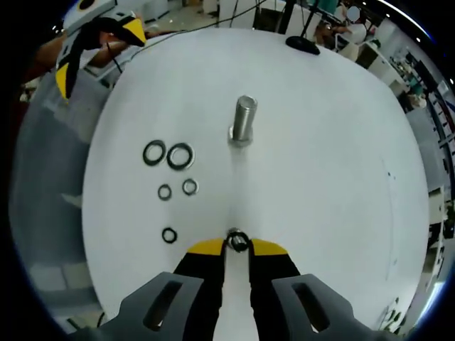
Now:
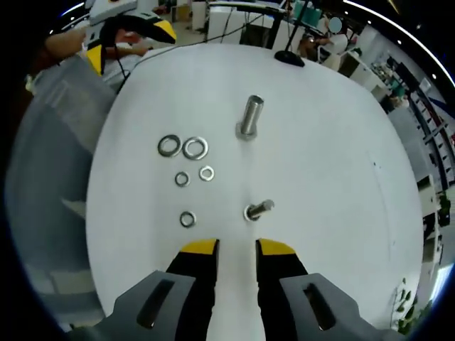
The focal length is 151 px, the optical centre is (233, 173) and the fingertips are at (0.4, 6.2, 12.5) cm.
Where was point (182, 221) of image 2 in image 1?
[165, 235]
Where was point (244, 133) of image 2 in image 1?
[236, 140]
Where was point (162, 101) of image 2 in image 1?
[152, 100]
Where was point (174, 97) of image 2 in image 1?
[164, 94]
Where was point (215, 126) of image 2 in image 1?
[205, 128]
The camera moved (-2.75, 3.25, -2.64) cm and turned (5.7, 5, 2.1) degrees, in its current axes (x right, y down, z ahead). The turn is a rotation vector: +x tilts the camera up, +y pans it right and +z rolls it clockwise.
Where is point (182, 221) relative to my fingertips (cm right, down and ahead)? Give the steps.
In image 1: (165, 235)
Lens distortion: too large to triangulate
Estimated depth ≈ 15.7 cm
Right of the camera ≈ -5.7 cm
Down from the camera ≈ 5.4 cm
From the fingertips = (right, down, depth) − fingertips = (-5.7, 5.4, 15.7) − (0.4, 6.2, 12.5) = (-6.1, -0.8, 3.2) cm
Is that point where the fingertips would close? no
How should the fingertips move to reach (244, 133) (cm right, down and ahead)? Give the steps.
In image 1: (236, 140)
Lens distortion: small
With the camera's turn undone = (236, 140) rotated by (-5.7, -5, -2.1) degrees = (222, 156)
Shift in y = 156 − 133 = 23 px
Pixels from centre = 156 − 173 = -17 px
Depth = (focal length × move down − pixels from centre × move ahead) / shift = (151 × 3.25 − (-17) × (-2.64)) / 23 = (490.75 − 44.88) / 23 = 445.87 / 23 = 19.4 cm
Right of the camera = (x − centre x) × depth / focal length = (244 − 233) × 19.4 / 151 = 1.4 cm
Down from the camera = (y − centre y) × depth / focal length = (133 − 173) × 19.4 / 151 = -5.1 cm
From the fingertips = (right, down, depth) − fingertips = (1.4, -5.1, 19.4) − (0.4, 6.2, 12.5) = (1.0, -11.3, 6.9) cm
Is that point where the fingertips would close? no
